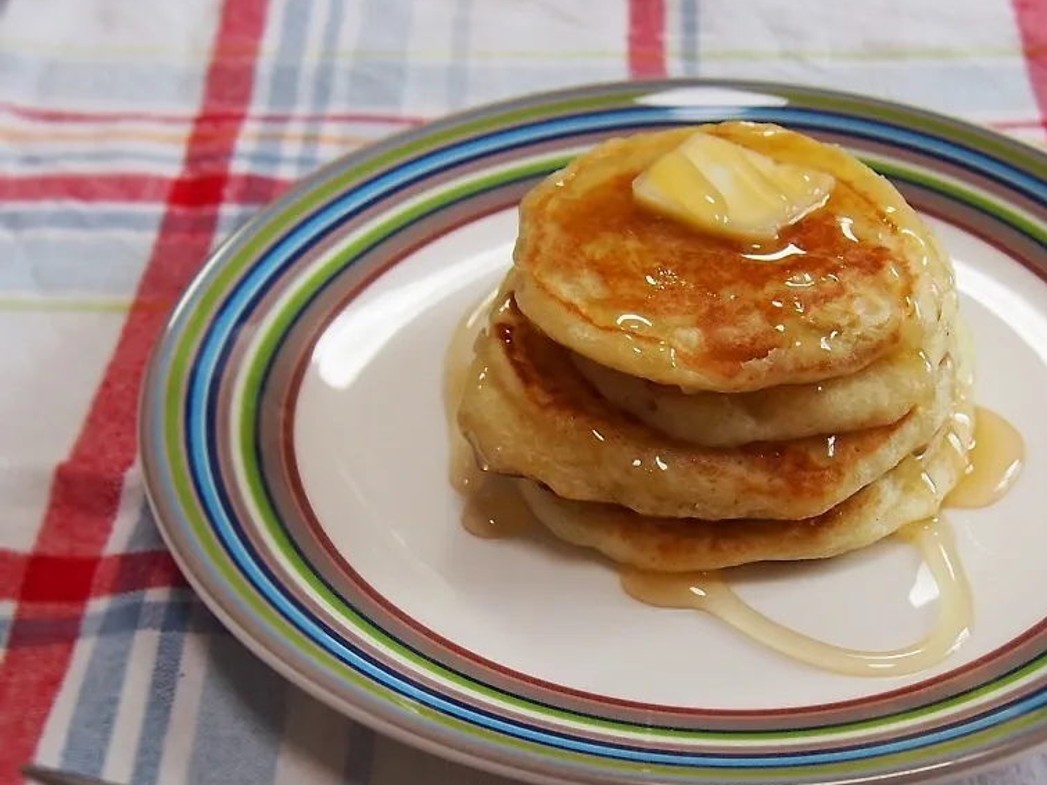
What is the depth value of the pancake at (649, 463)? Reply in plain English.
Close to 420 millimeters.
how far the spot at (217, 655) from the pancake at (649, 463)
Reply in plain English.
About 86 millimeters.
quick q: the white ceramic plate at (559, 626) under 310 millimeters from the cam? Answer yes or no.
No
Which is the more distant of the spot at (210, 205) and the pat of butter at (730, 189)? Reply in plain English.
The spot at (210, 205) is deeper.
What's the distance from my viewpoint to the spot at (71, 493)? Reply in plain English.
About 463 millimeters from the camera.
From the camera, how far is the spot at (217, 655)? Reply in plain English.
Approximately 423 millimeters.
